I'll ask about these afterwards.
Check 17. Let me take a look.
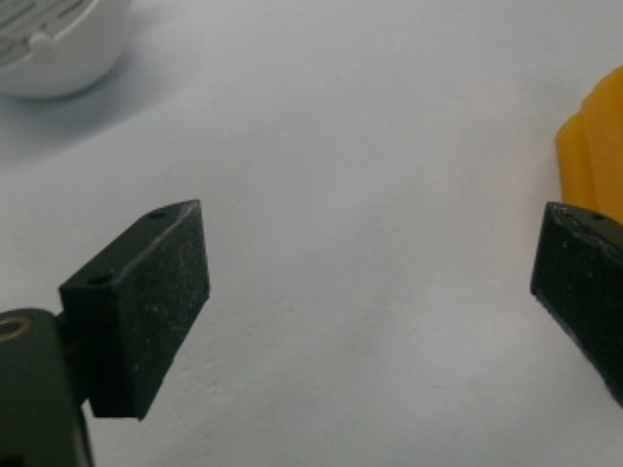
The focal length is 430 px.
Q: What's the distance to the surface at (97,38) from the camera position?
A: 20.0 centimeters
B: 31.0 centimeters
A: A
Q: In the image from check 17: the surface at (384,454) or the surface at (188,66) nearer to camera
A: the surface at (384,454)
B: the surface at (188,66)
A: A
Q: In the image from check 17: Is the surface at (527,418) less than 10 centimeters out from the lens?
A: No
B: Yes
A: A
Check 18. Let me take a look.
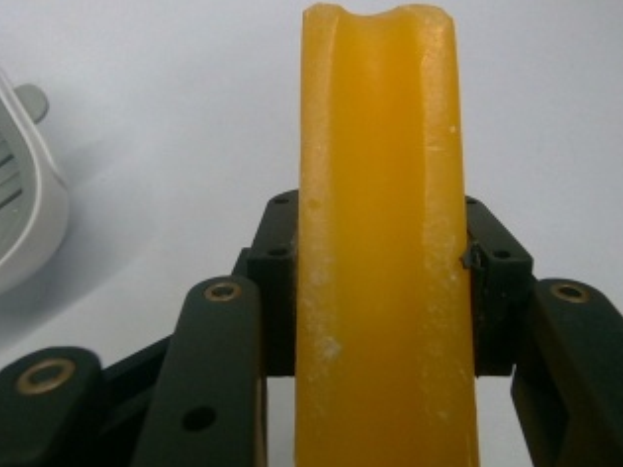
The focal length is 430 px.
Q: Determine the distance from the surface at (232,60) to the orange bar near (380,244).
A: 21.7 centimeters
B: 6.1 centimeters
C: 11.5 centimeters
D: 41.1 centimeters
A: A
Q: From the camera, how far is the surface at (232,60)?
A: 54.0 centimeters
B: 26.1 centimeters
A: B
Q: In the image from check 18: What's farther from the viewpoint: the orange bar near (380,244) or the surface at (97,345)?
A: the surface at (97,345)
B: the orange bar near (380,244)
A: A
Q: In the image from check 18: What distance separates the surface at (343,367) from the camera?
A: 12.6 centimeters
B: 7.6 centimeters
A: B
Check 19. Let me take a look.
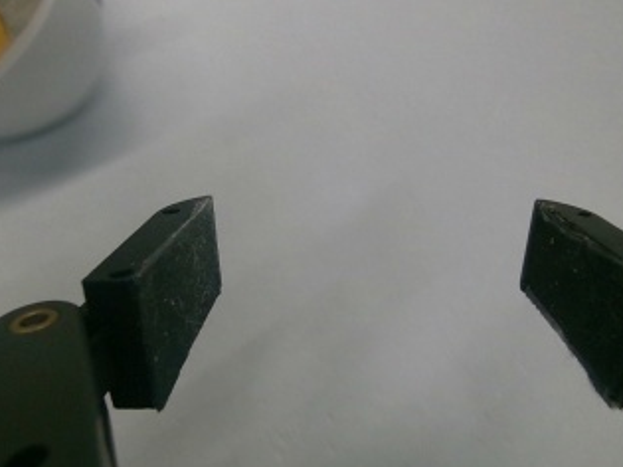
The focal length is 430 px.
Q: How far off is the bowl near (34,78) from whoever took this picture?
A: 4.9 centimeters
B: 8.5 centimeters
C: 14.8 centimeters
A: C
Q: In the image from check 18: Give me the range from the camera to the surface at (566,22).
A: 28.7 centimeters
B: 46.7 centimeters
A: A
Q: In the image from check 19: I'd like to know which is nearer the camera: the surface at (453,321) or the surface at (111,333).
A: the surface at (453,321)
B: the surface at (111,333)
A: B
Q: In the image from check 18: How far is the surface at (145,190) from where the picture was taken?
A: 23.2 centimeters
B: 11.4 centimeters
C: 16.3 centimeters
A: A
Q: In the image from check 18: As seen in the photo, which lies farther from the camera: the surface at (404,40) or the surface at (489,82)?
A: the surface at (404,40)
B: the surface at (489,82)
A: B
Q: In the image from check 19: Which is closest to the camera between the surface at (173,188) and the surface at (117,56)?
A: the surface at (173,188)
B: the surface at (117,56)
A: A
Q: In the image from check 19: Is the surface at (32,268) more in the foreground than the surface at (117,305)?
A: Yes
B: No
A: B
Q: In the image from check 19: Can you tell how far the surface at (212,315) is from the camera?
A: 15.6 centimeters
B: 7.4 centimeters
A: A
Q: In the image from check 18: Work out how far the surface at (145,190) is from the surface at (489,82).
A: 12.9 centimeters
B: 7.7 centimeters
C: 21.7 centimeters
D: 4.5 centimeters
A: C
